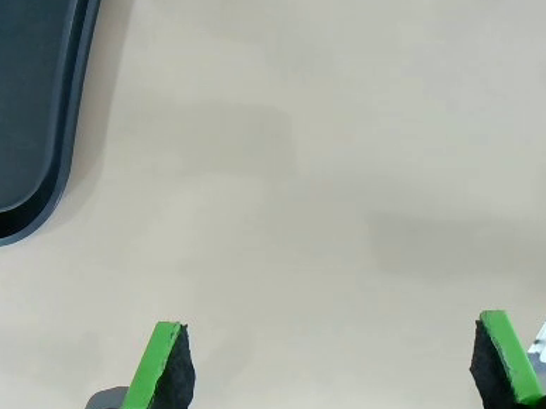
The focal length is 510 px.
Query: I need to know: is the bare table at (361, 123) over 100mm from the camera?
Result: Yes.
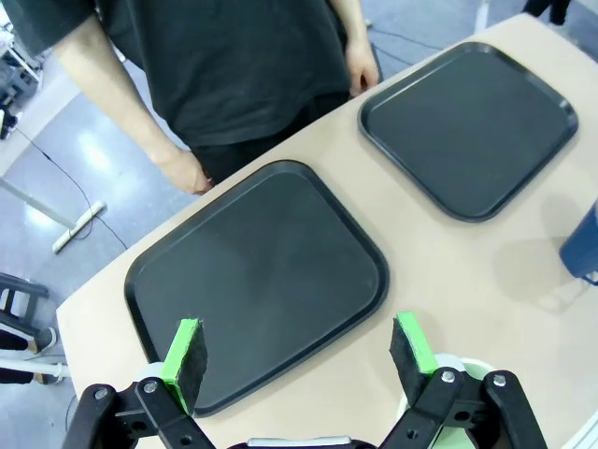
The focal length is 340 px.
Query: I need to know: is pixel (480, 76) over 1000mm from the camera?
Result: No.
